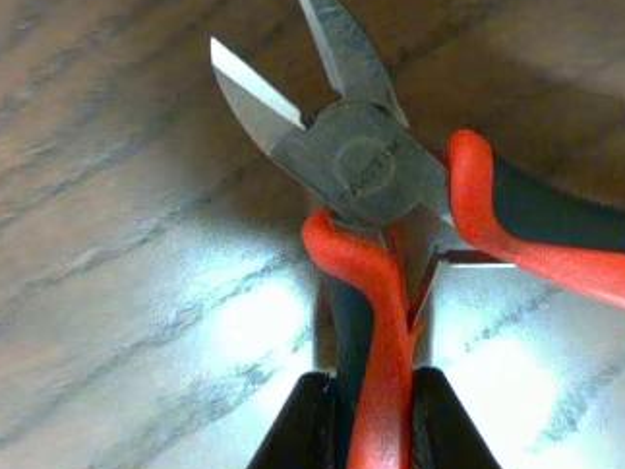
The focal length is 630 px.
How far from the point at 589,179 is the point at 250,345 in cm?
5.8

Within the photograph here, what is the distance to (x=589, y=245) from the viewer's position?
82mm

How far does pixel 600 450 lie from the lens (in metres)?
0.107

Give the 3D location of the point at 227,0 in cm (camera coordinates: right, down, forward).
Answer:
(-1.1, -2.9, 7.8)

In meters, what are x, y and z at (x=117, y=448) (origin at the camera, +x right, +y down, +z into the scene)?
(-0.034, 0.038, 0.117)

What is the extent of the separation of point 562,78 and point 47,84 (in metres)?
0.068

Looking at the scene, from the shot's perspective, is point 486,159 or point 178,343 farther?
point 178,343

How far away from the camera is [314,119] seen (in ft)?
0.274

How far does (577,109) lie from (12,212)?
8.2 cm

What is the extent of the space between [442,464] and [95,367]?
65mm

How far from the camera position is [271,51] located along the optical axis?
3.16 inches

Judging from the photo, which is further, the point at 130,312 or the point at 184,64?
the point at 130,312

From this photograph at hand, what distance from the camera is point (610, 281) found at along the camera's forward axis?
8.4cm

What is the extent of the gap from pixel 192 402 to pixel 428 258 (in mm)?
48

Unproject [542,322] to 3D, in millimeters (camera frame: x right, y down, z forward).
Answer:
(36, 14, 96)

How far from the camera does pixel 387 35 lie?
78mm

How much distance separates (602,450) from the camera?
0.107 metres

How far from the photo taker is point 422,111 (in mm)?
82

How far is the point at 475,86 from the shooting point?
0.261 feet
